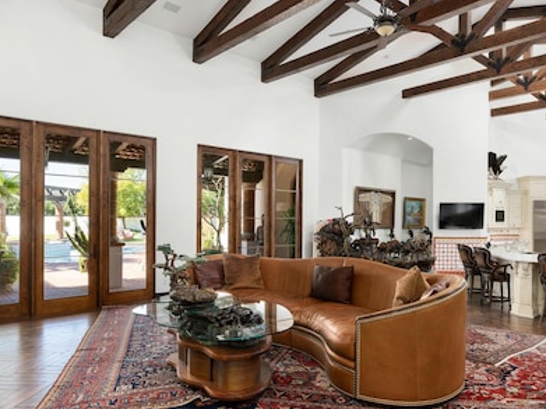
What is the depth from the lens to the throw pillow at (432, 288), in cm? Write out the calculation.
Edges: (421, 296), (448, 283)
Real size across the view ≈ 24.9 cm
Size in pixels = √((448 - 421)² + (296 - 283)²) = 30 px
Focal length ≈ 410 px
Depth = focal length × real size / size in pixels = 410 × 24.9 / 30 = 340.3 cm
